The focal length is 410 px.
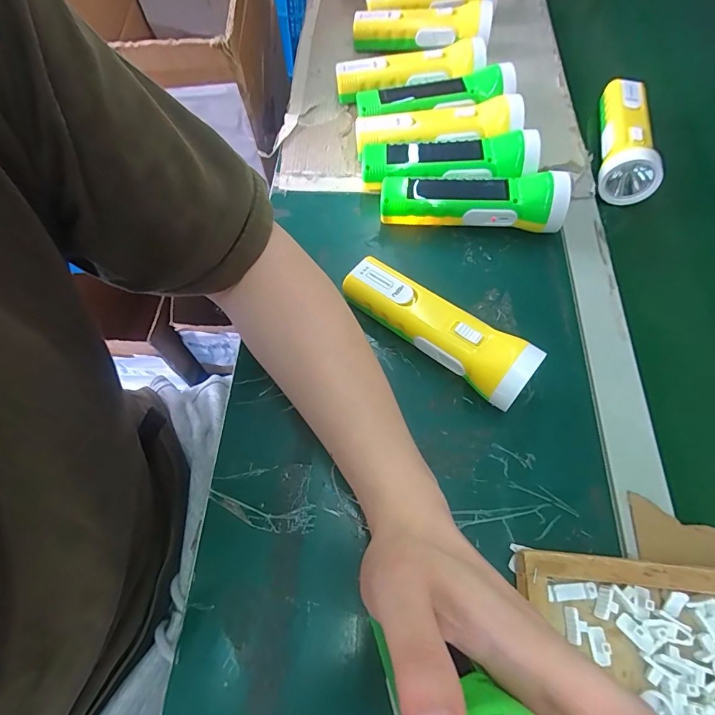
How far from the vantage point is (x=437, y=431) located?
319 millimetres

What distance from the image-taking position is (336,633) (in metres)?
0.265

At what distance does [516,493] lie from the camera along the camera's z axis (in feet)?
0.986

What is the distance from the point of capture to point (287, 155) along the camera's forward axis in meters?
0.451

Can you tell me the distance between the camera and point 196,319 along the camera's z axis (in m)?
0.851

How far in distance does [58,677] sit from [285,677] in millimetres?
146

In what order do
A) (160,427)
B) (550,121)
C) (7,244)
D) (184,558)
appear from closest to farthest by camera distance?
(7,244) → (184,558) → (160,427) → (550,121)

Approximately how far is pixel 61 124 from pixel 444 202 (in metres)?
0.288

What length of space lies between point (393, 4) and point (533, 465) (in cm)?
58.1

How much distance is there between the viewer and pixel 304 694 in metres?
0.253

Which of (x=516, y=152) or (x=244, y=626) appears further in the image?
(x=516, y=152)

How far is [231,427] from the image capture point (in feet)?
1.066

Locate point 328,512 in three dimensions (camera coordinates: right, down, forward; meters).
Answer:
(-0.021, 0.112, 0.296)

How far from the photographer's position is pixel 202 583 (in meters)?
0.276

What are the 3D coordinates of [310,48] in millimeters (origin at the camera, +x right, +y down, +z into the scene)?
(-61, -403, 534)

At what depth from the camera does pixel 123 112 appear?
0.702 feet

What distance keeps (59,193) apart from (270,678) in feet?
1.001

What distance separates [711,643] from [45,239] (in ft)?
1.460

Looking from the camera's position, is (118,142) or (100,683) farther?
(100,683)

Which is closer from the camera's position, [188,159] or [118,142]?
[118,142]

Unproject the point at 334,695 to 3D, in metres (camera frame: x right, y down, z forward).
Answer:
(-0.014, 0.207, 0.252)

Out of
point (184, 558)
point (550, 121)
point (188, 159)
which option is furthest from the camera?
point (550, 121)

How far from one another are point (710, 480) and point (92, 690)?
0.674 meters
